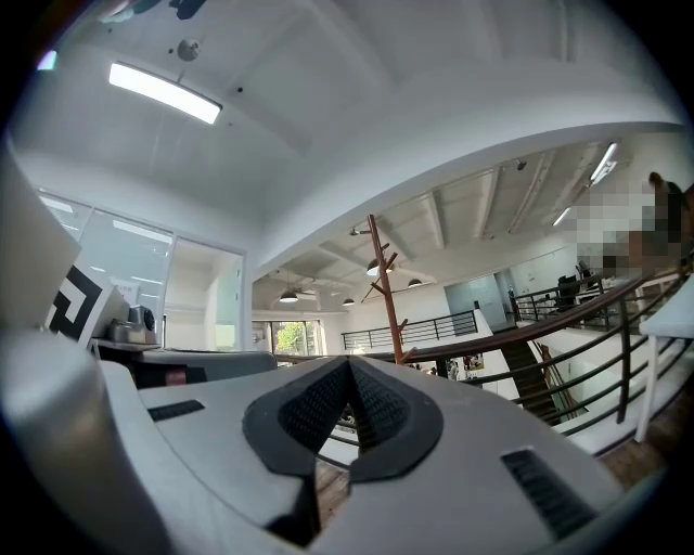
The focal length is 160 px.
1. Where along the depth axis is the surface at (312, 198), counting from the camera?
(A) 6.3 feet
(B) 11.4 feet
(C) 20.6 feet
(D) 37.2 feet
A
2. Roughly how far is the stand @ (385, 287) from the surface at (246, 162) in the actual scene?
(A) 20.0 feet
(B) 10.0 feet
B
3. depth of the surface at (246, 162) relative to the stand @ (385, 287), how much more
(A) 4.6 feet
(B) 7.0 feet
A
